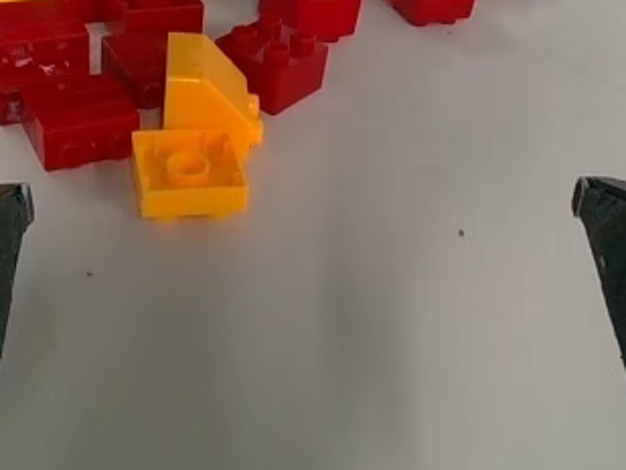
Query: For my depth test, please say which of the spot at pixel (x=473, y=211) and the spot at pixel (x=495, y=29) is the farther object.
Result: the spot at pixel (x=495, y=29)
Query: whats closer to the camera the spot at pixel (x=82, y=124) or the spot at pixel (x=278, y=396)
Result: the spot at pixel (x=278, y=396)
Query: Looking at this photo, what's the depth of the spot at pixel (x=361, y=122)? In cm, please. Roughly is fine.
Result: around 29 cm
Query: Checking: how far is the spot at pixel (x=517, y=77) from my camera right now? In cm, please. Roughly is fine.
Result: around 34 cm
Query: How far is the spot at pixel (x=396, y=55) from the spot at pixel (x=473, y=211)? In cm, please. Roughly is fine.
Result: around 10 cm
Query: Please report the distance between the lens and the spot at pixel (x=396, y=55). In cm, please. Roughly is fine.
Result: around 33 cm
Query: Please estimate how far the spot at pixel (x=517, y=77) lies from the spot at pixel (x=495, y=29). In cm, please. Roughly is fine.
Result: around 4 cm
